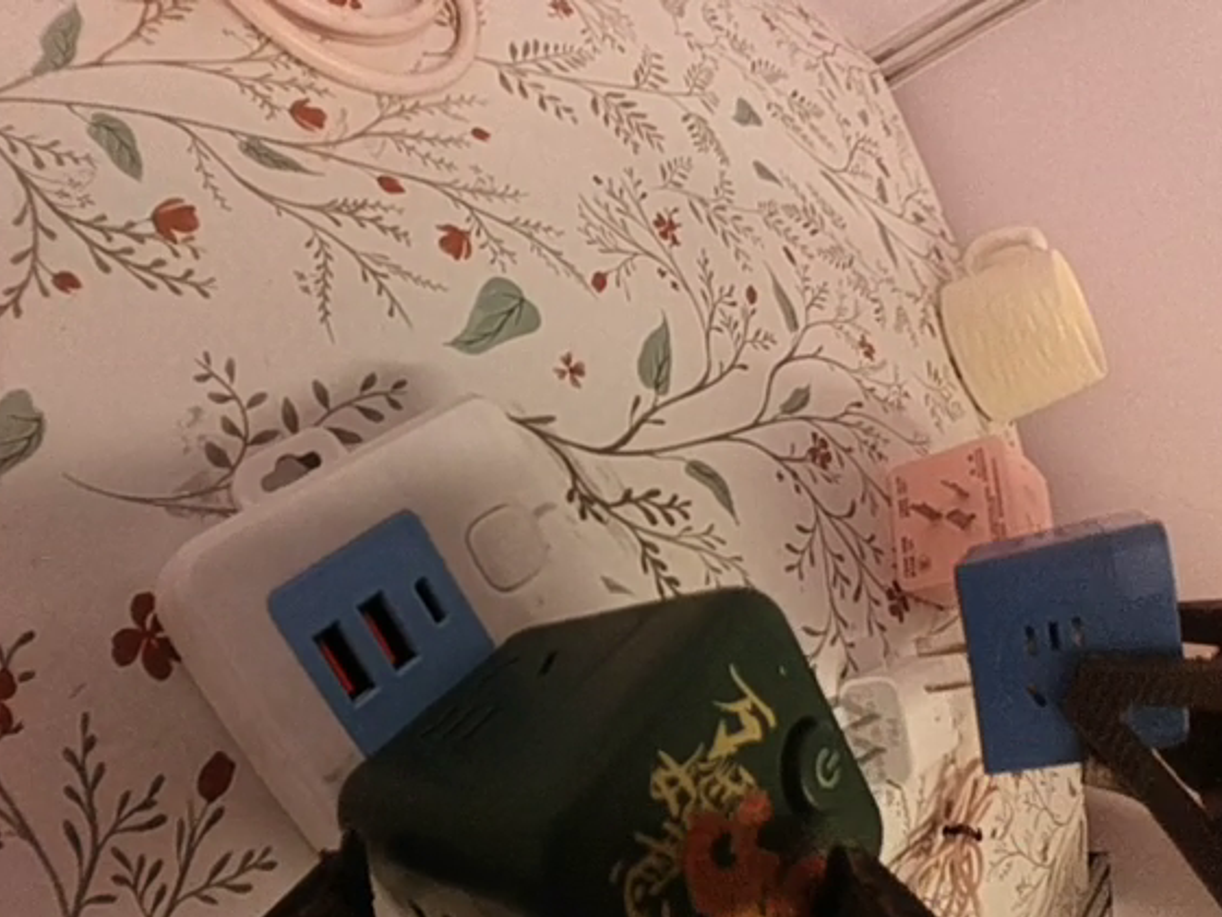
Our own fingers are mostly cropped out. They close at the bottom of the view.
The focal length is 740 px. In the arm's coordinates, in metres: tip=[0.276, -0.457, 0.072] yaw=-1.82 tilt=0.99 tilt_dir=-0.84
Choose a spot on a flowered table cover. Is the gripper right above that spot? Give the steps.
Flowered table cover: pixel (660, 234)
Going straight down, the gripper lands at: (597, 891)
Error right in the image: about 0.085 m
Error up in the image: about 0.196 m
Image right, in the arm's axes = (cos(yaw), sin(yaw)) = (cos(-1.82), sin(-1.82)) = (-0.247, -0.969)
Image up, in the arm's axes = (-sin(yaw), cos(yaw)) = (0.969, -0.247)
Move = error right * image right + error up * image up = 0.085 * (-0.247, -0.969) + 0.196 * (0.969, -0.247) = (0.169, -0.131) m
Target = tip + move = (0.276, -0.457) + (0.169, -0.131) = (0.445, -0.588) m
Distance to move = sqrt(0.169^2 + (-0.131)^2) = 0.214 m
Lined up (within 0.02 m)? 0.214 >= 0.02, so no
